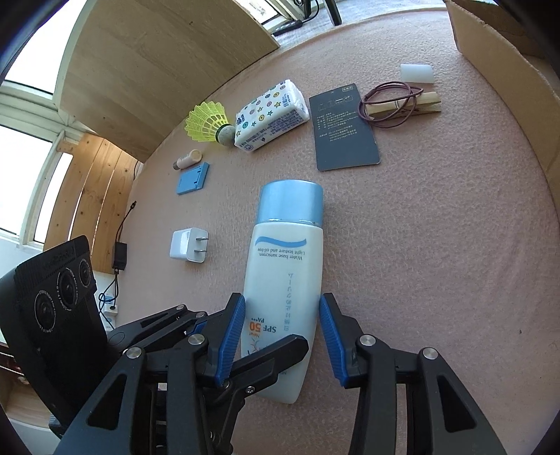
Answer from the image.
**Question:** How long is the pale blue cap, as best you can tell?
**Answer:** approx. 0.039 meters

